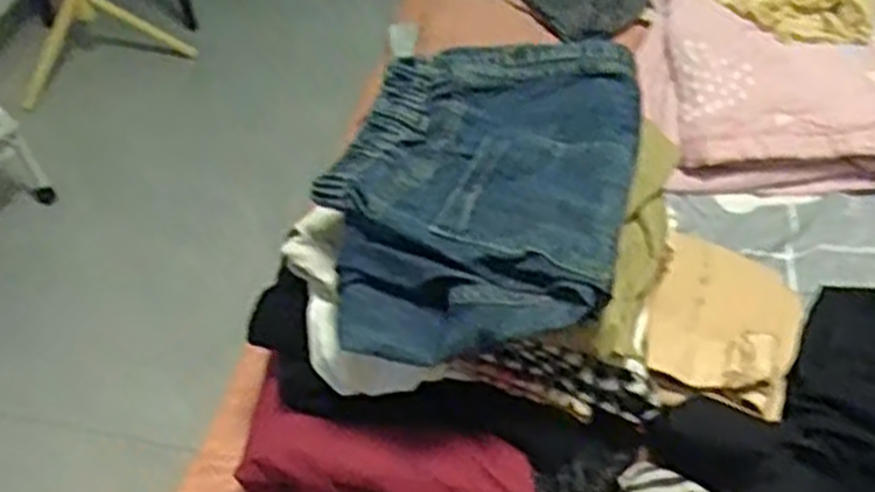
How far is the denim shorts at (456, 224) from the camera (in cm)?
78.5
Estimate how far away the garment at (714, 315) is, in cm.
89.4
